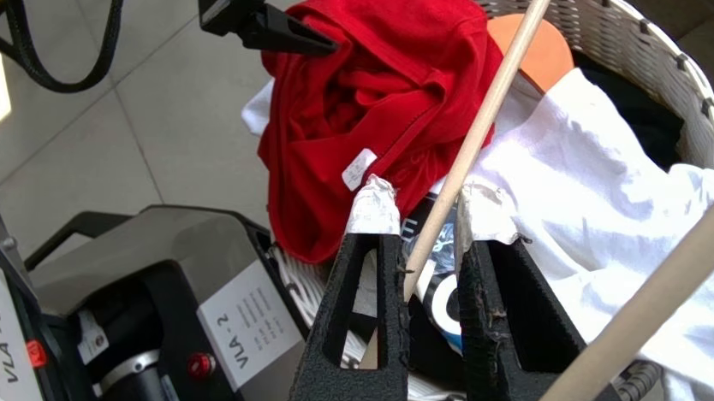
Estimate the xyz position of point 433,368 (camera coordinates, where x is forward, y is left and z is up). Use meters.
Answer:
(0.421, -0.058, -0.129)

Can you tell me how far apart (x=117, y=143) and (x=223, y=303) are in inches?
24.64

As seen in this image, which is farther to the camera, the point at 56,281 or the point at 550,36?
the point at 56,281

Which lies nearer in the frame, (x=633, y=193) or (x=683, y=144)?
(x=633, y=193)

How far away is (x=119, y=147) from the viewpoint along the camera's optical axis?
3.549 feet

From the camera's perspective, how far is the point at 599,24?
43.6 cm

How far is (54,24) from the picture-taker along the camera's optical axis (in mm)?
1253

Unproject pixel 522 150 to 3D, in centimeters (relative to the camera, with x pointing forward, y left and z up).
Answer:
(42.0, -12.5, 3.7)

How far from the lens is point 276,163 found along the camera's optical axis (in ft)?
1.427

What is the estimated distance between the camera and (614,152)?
373 mm

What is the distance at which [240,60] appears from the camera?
39.99 inches

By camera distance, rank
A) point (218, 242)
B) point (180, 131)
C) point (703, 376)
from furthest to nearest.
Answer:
point (180, 131), point (218, 242), point (703, 376)

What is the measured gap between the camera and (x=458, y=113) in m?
0.385

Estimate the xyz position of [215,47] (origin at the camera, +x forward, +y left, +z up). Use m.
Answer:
(1.047, 0.260, 0.280)

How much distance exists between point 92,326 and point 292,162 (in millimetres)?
440

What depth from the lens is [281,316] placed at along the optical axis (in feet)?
1.824

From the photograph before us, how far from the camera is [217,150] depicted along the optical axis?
0.984 meters

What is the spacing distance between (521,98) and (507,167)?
6.2cm

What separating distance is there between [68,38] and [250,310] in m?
0.936

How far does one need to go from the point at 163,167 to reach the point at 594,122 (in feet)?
2.691

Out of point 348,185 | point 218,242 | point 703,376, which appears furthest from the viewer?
point 218,242

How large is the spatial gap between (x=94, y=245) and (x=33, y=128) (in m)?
0.633

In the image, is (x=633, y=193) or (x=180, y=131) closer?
(x=633, y=193)
